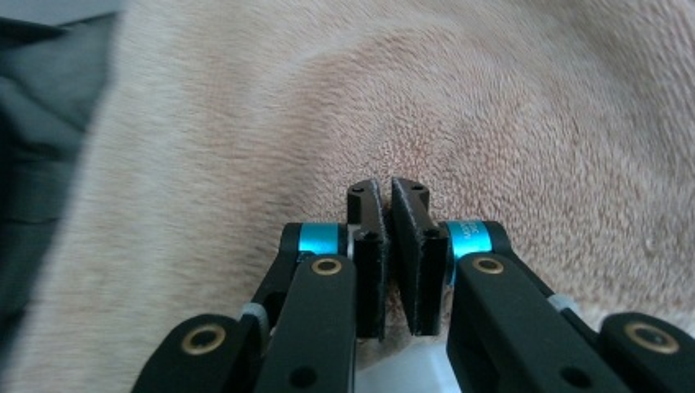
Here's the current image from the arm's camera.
Q1. Estimate how far from the lens the surface at (466, 279) is. Measure in centimetres. Answer in JSON.
A1. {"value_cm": 7}

Q2. Along the optical axis, what's the offset from the surface at (492, 58) to the surface at (240, 33), in centimetres? Answer in JSON.
A2. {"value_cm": 3}

Q3. How far into the scene is the surface at (258, 141), counting from the camera, in centimetres? Answer in JSON.
A3. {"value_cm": 13}

Q4. What depth does the camera see the surface at (389, 128) at, in centimetres? Answer in JSON.
A4. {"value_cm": 13}

Q5. Give me the depth of the surface at (315, 59). Measure in centimetres. Answer in JSON.
A5. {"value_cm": 16}

